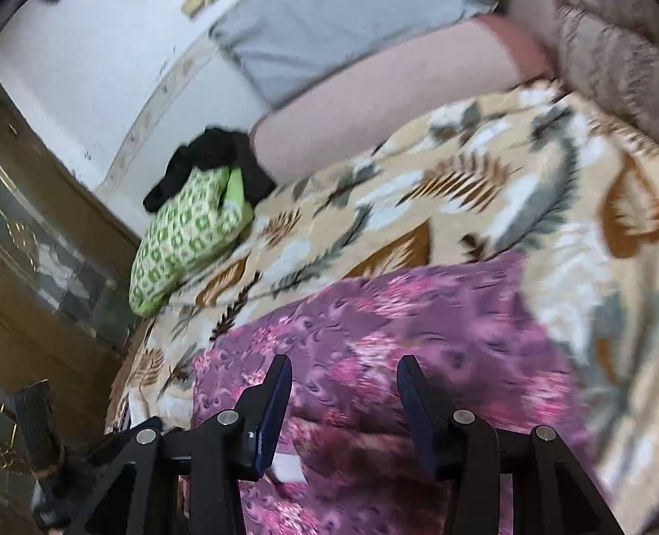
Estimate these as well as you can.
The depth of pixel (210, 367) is 34.9 cm.
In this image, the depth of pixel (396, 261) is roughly 34.1 cm.
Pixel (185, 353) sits 51.4 cm from the camera.
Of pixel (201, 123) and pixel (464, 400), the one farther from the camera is pixel (201, 123).
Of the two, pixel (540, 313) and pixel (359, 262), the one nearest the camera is pixel (540, 313).
